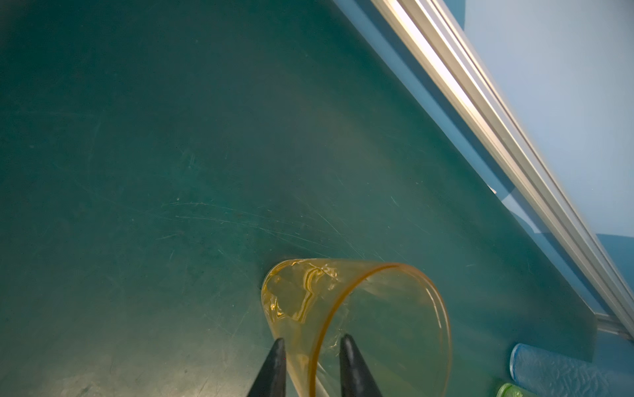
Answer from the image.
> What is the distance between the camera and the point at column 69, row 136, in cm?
The depth is 15.9 cm.
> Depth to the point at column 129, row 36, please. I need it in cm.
I'd say 17.6 cm.
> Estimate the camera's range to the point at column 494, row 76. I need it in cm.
Estimated at 24.5 cm.
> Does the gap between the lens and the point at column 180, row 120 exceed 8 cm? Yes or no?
yes
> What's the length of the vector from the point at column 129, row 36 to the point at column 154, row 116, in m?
It's about 0.060 m.
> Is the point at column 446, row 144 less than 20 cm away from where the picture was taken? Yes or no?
no
